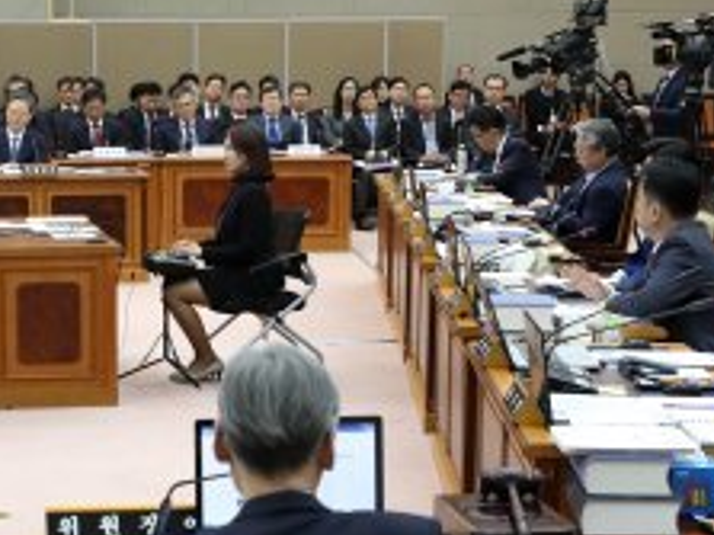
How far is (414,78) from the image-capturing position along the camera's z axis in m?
16.2

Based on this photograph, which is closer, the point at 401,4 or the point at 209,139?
the point at 209,139

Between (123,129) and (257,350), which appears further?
(123,129)

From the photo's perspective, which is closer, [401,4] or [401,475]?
[401,475]

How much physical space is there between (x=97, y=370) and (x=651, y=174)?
2723 mm

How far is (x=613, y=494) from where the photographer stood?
3661 millimetres

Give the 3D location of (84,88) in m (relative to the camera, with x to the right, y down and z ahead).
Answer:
(-1.96, -1.30, 14.09)

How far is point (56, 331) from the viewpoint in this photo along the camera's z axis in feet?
25.3

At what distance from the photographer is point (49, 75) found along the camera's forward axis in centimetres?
1534

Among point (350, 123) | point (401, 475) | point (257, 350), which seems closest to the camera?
point (257, 350)

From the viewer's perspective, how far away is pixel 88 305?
305 inches

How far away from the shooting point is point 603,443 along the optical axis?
146 inches

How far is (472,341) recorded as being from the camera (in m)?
5.78

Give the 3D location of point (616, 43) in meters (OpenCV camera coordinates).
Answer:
(2.31, -2.02, 18.19)

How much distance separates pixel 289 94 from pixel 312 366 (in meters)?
12.8

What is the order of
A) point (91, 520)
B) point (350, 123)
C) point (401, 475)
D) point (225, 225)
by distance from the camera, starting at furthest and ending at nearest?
point (350, 123) > point (225, 225) > point (401, 475) > point (91, 520)

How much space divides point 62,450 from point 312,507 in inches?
186

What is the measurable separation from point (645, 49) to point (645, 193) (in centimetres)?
1246

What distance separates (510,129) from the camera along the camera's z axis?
35.1ft

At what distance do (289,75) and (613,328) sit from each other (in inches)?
419

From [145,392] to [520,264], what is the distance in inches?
78.2

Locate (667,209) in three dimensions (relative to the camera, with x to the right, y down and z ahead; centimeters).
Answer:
(90, -17, 591)

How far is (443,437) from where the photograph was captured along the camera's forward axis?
6642mm
